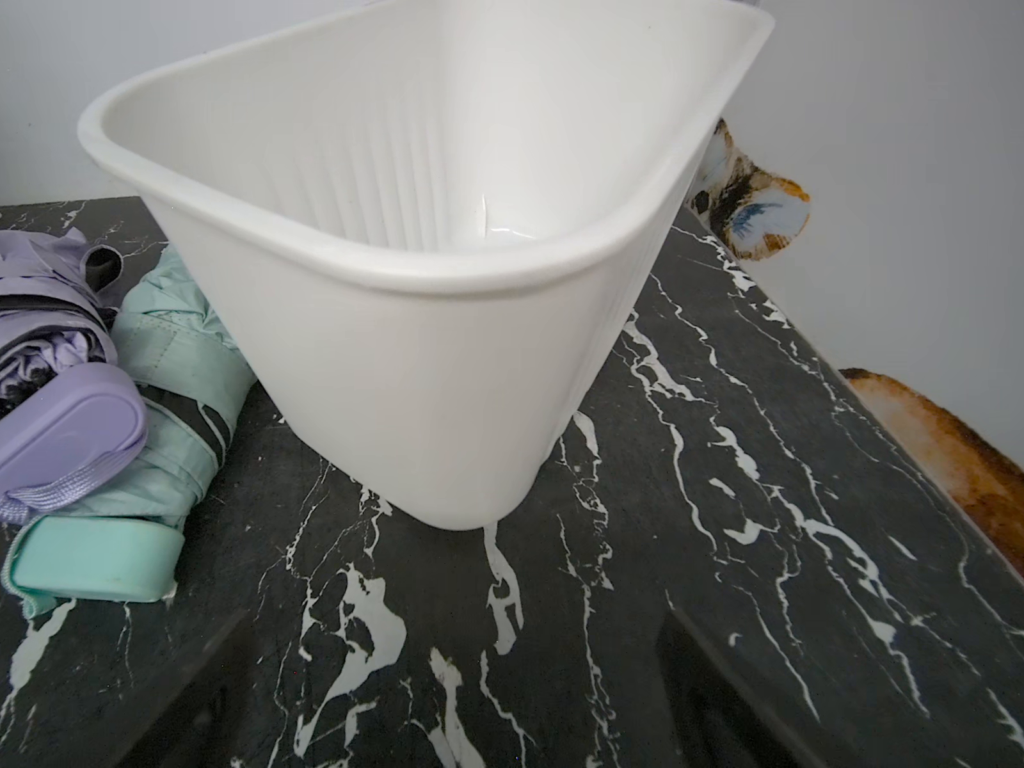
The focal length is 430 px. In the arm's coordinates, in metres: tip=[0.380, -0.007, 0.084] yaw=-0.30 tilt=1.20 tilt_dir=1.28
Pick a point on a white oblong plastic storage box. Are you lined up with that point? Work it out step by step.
White oblong plastic storage box: at (411, 174)
Where the gripper would land if lowered straight down: (464, 699)
Offset right in the picture ≈ -0.032 m
Offset up in the picture ≈ 0.232 m
Picture right, in the arm's axes = (cos(yaw), sin(yaw)) = (cos(-0.30), sin(-0.30)) = (0.955, -0.296)
Picture up, in the arm's axes = (-sin(yaw), cos(yaw)) = (0.296, 0.955)
Move = offset right · picture right + offset up · picture up = -0.032 · (0.955, -0.296) + 0.232 · (0.296, 0.955) = (0.038, 0.231) m
Goal = tip + move = (0.380, -0.007) + (0.038, 0.231) = (0.418, 0.224) m
Distance to move = √(0.038² + 0.231²) = 0.234 m
Lined up (within 0.02 m)? 0.234 ≥ 0.02, so no
